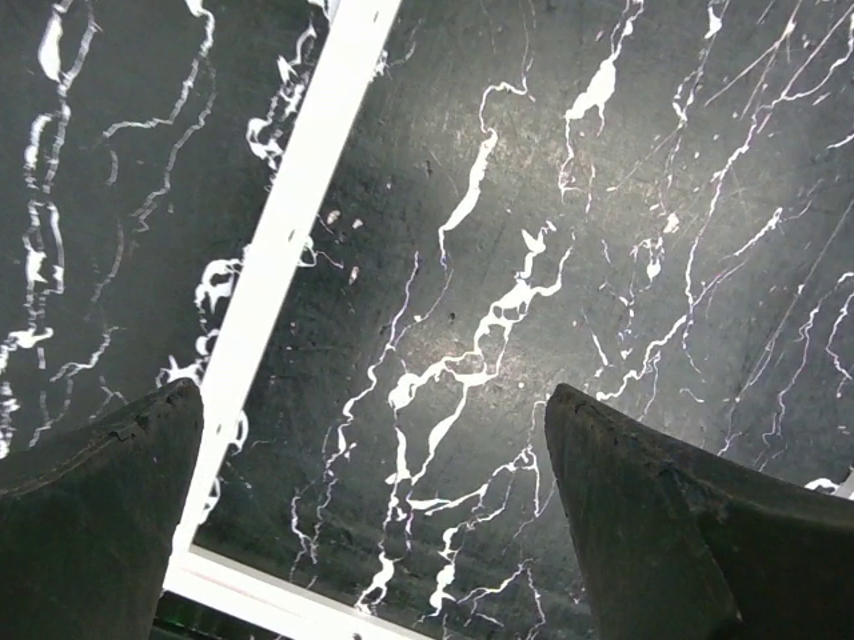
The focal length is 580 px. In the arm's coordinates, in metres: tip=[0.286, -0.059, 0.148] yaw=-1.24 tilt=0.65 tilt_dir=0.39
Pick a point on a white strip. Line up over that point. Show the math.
White strip: pixel (323, 130)
Going straight down, the gripper lands at: (389, 299)
Gap right in the picture ≈ -0.029 m
Gap up in the picture ≈ 0.078 m
Picture right, in the arm's axes = (cos(yaw), sin(yaw)) = (cos(-1.24), sin(-1.24)) = (0.325, -0.946)
Picture up, in the arm's axes = (-sin(yaw), cos(yaw)) = (0.946, 0.325)
Move = gap right × picture right + gap up × picture up = -0.029 × (0.325, -0.946) + 0.078 × (0.946, 0.325) = (0.064, 0.053) m
New position = tip + move = (0.286, -0.059) + (0.064, 0.053) = (0.350, -0.006) m
Distance to move = √(0.064² + 0.053²) = 0.083 m
Already lined up (within 0.02 m)? 0.083 ≥ 0.02, so no
